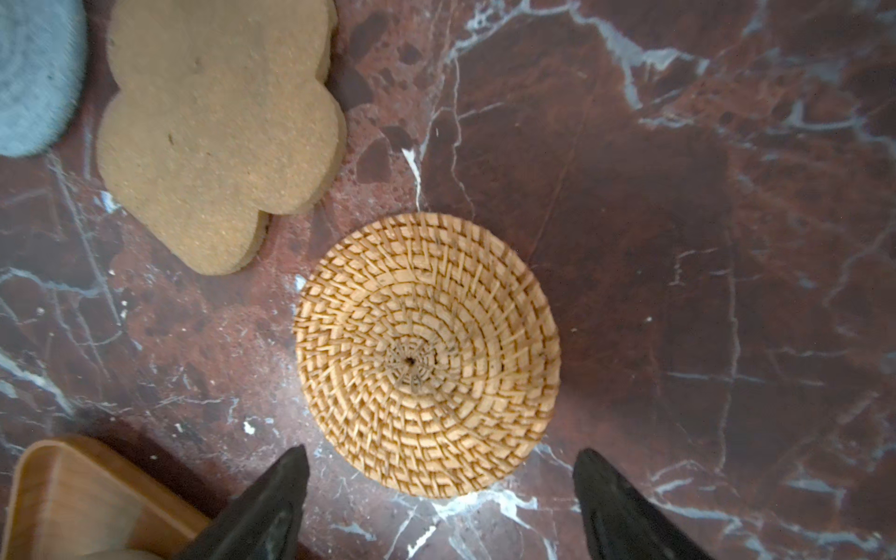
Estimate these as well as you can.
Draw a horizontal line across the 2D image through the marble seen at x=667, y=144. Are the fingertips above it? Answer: no
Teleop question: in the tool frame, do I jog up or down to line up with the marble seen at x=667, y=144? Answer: up
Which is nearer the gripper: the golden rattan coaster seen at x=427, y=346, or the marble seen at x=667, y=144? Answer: the golden rattan coaster
